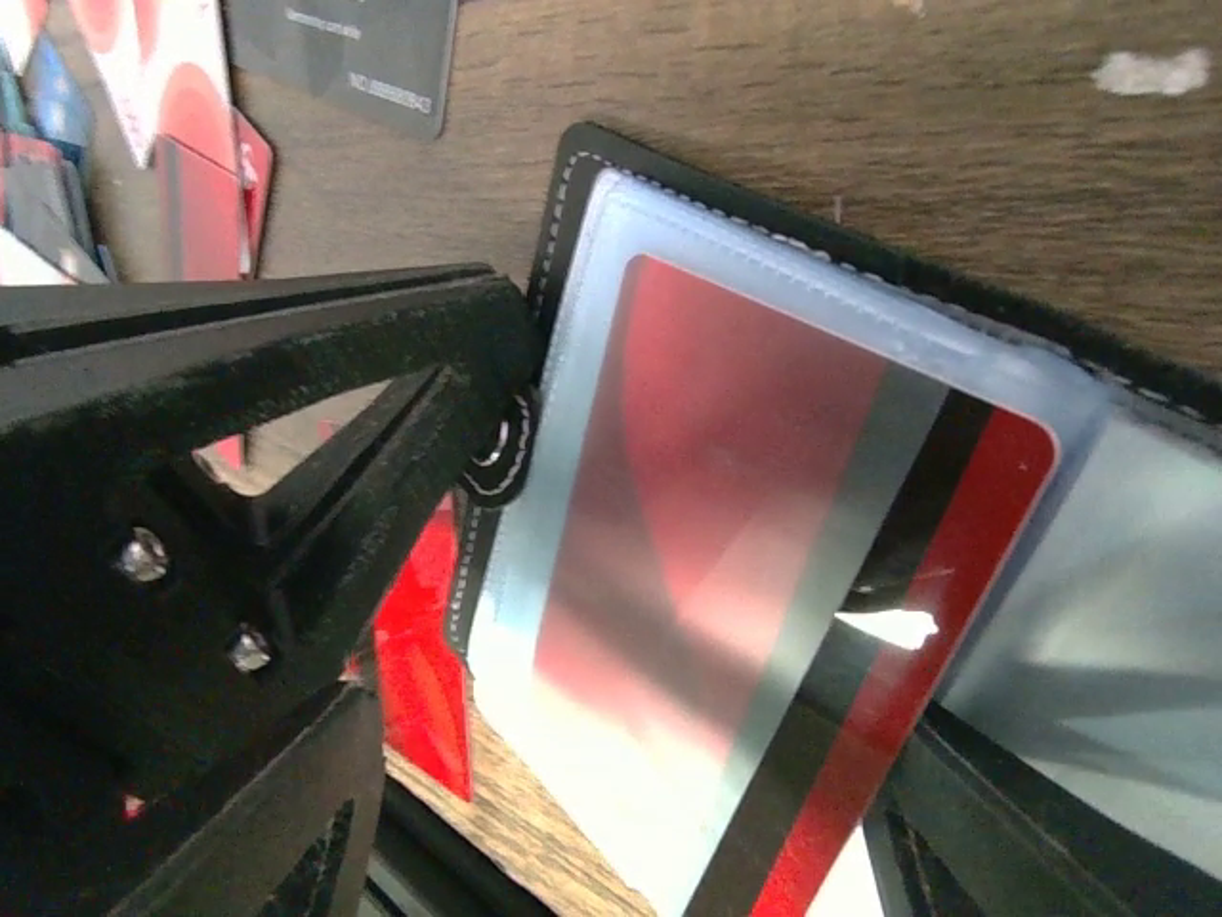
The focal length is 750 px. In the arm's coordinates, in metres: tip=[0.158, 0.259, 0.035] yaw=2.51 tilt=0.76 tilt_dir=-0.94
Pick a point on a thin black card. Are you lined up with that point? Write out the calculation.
Thin black card: at (367, 56)
Where the gripper would land if it went straight down: (683, 687)
Gap right in the picture ~ -0.086 m
Gap up in the picture ~ 0.099 m
Picture right, in the arm's axes = (cos(yaw), sin(yaw)) = (cos(2.51), sin(2.51)) = (-0.807, 0.590)
Picture up, in the arm's axes = (-sin(yaw), cos(yaw)) = (-0.590, -0.807)
Move = gap right * picture right + gap up * picture up = -0.086 * (-0.807, 0.590) + 0.099 * (-0.590, -0.807) = (0.011, -0.131) m
New position = tip + move = (0.158, 0.259) + (0.011, -0.131) = (0.169, 0.128) m
Length of the move = sqrt(0.011**2 + (-0.131)**2) = 0.131 m
Lined up (within 0.02 m)? 0.131 >= 0.02, so no
